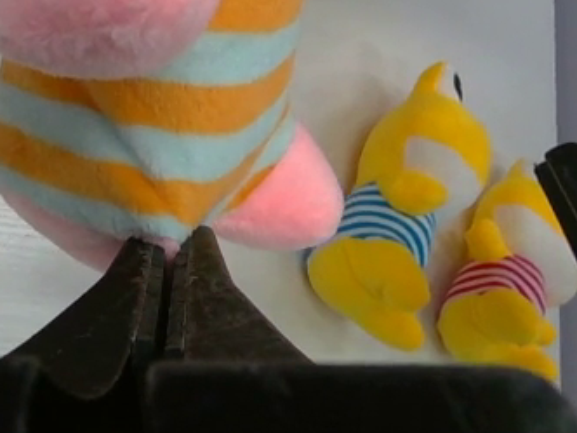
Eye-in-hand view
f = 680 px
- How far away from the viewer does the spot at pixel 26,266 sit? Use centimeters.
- 33.4 cm
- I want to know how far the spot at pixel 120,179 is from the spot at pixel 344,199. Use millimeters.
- 372 mm
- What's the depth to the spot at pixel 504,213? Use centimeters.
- 59.5 cm
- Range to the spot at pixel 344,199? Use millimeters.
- 490 mm
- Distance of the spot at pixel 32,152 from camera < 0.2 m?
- Yes
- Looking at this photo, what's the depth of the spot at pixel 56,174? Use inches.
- 5.0 in
